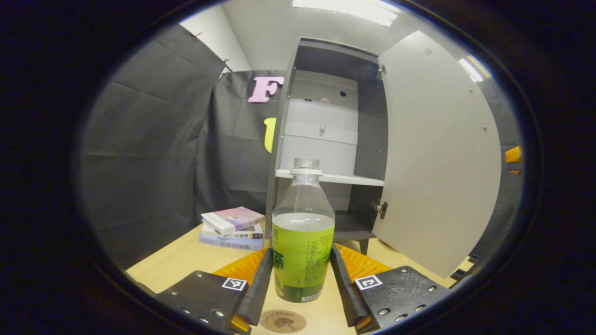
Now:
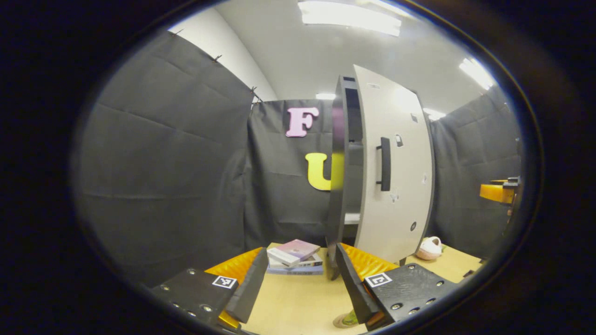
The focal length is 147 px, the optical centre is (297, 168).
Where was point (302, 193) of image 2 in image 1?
[256, 158]
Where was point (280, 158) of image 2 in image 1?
[237, 122]
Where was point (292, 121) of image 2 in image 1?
[256, 88]
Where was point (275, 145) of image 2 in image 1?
[235, 110]
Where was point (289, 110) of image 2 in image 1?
[256, 78]
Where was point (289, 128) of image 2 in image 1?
[252, 94]
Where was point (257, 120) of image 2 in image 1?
[222, 87]
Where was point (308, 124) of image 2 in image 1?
[272, 92]
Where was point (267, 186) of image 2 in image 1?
[220, 150]
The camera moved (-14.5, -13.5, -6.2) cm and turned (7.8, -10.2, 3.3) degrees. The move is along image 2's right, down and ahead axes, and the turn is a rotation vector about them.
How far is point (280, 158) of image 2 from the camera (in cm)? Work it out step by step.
In image 1: (237, 122)
Lens distortion: too large to triangulate
Depth ≈ 117.0 cm
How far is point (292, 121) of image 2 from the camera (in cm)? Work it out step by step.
In image 1: (256, 88)
Lens distortion: too large to triangulate
Depth ≈ 128.5 cm
